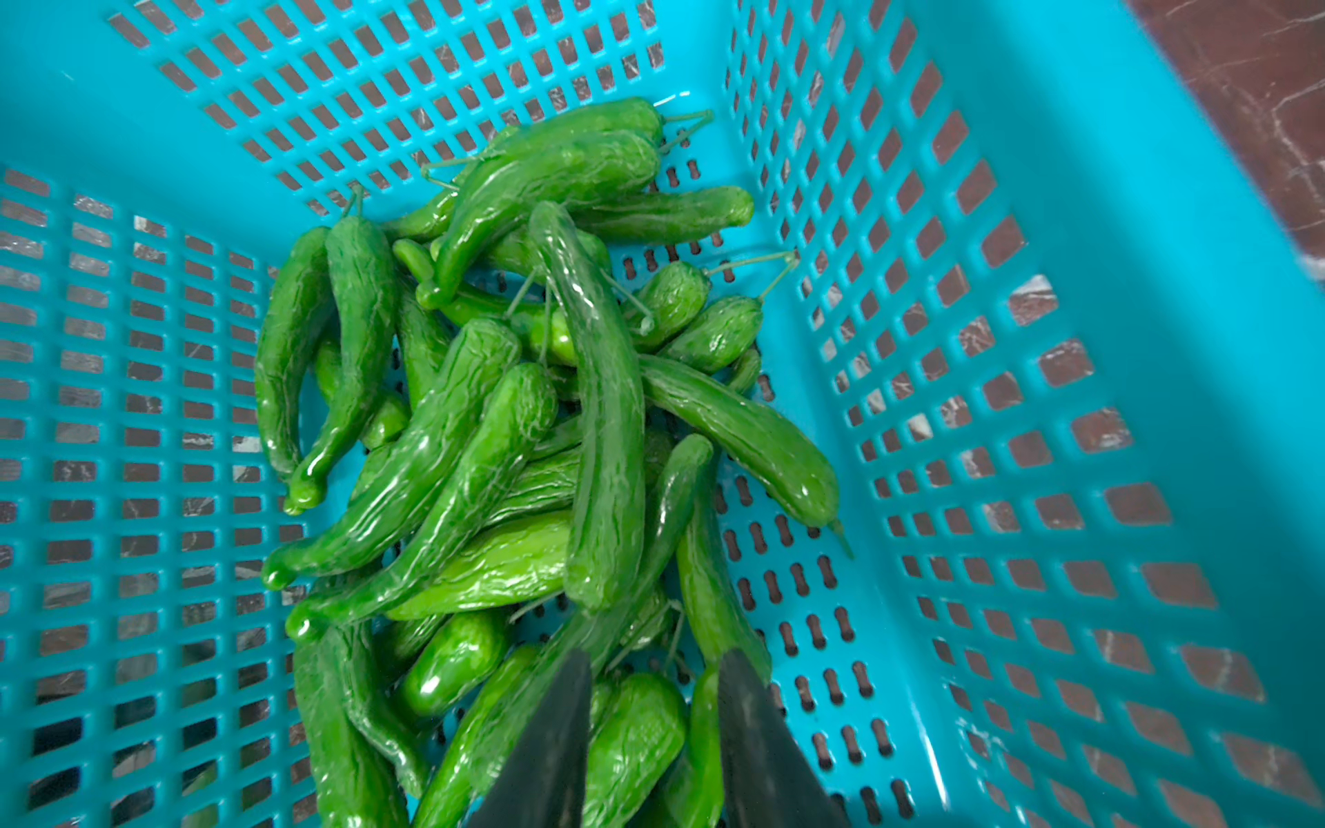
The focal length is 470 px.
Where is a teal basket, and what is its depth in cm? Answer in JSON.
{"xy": [1042, 337], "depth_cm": 8.2}
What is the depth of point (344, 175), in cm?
21.7
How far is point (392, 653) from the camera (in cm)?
17.1
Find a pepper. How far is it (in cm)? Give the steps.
Position in the image: (301, 308)
Opposite edges: (267, 457), (317, 228)
Span in the image = √((317 - 267)² + (457 - 228)²) = 234 px
Physical span ≈ 9.3 cm
Distance = focal length · physical span / span in the image = 470 · 9.3 / 234 = 18.7 cm
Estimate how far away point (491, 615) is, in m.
0.168
